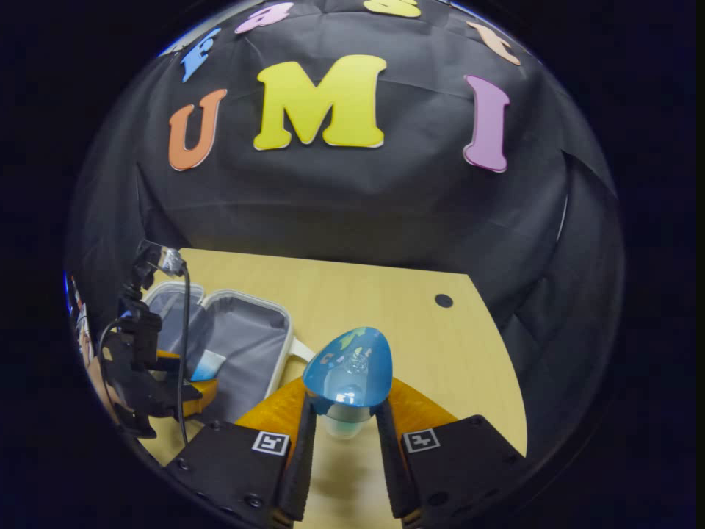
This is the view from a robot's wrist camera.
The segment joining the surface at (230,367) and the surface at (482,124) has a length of 88.5 centimeters.
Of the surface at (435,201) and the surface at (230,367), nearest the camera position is the surface at (230,367).
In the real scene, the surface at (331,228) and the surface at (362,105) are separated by 41.2 centimeters, point to point.
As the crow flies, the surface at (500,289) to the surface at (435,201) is 51.6 centimeters.
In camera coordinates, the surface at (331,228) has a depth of 66.2 centimeters.
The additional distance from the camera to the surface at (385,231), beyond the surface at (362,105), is 19.9 centimeters.
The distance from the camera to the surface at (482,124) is 45.3 centimeters.
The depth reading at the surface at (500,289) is 79.6 centimeters.
